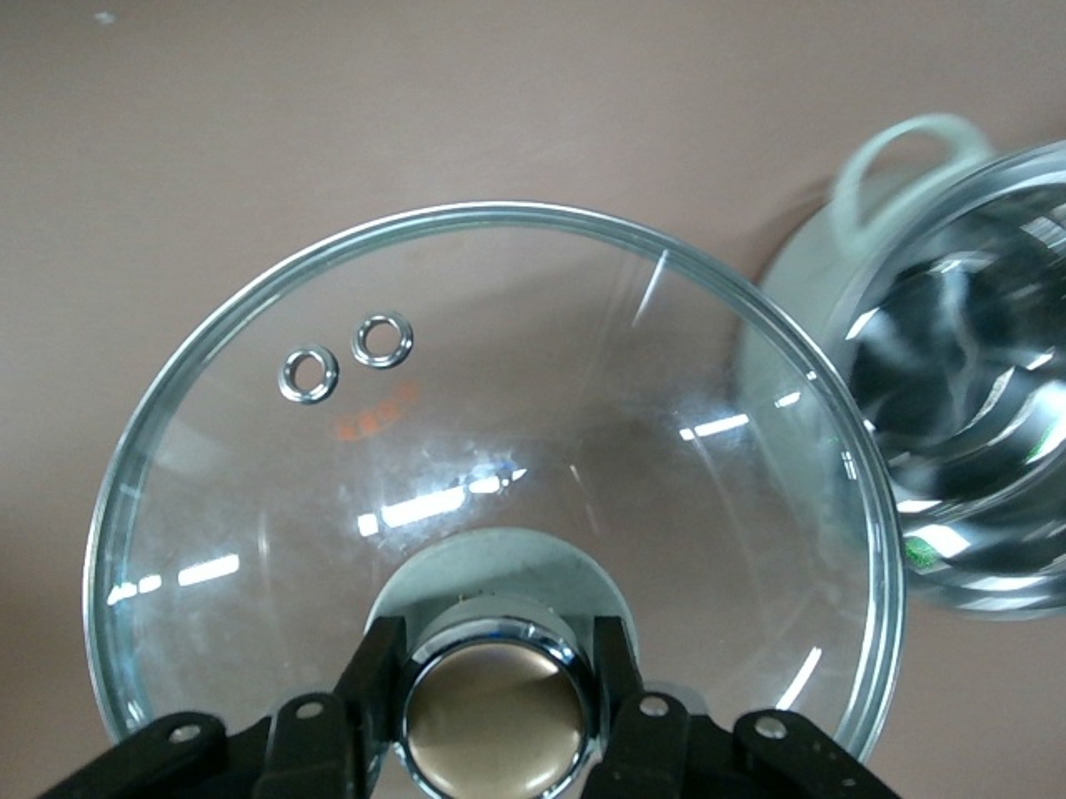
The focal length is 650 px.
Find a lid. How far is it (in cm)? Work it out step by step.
Location: (230, 553)
Edges: (111, 465), (886, 484)
Size in pixels = √((886 − 111)² + (484 − 465)²) = 775 px
Real size ≈ 24.4 cm
Depth = focal length × real size / size in pixels = 650 × 24.4 / 775 = 20.5 cm
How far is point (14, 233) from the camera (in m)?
0.413
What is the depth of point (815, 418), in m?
0.212
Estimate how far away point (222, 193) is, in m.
0.409
